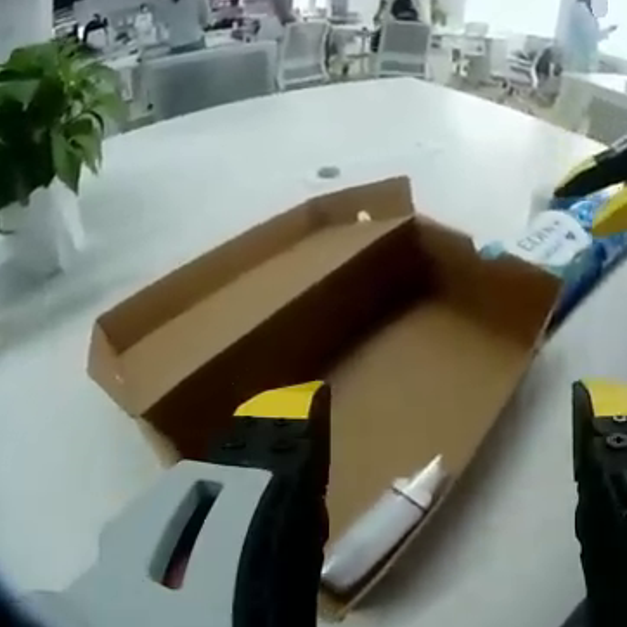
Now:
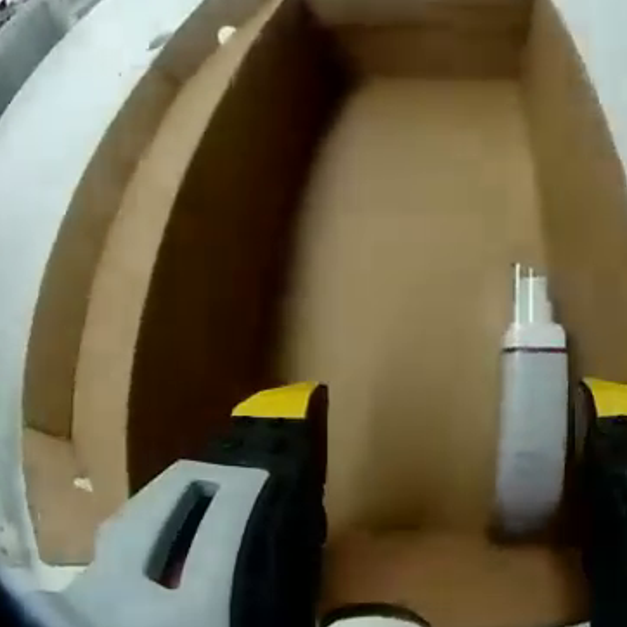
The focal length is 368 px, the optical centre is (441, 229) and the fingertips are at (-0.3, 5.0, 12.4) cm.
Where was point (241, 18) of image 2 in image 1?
[375, 214]
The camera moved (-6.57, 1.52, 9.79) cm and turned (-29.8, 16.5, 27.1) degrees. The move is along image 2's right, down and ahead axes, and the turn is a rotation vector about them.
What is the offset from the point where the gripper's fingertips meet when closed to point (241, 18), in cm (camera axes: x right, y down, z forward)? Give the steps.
Match in image 1: (375, 214)
Lens distortion: too large to triangulate
Estimated depth: about 19.5 cm
Right of the camera: about -13.8 cm
Down from the camera: about -14.6 cm
From the fingertips = (right, down, depth) - fingertips = (-13.8, -14.6, 19.5) - (-0.3, 5.0, 12.4) = (-13.5, -19.6, 7.1) cm
Between the fingers? no
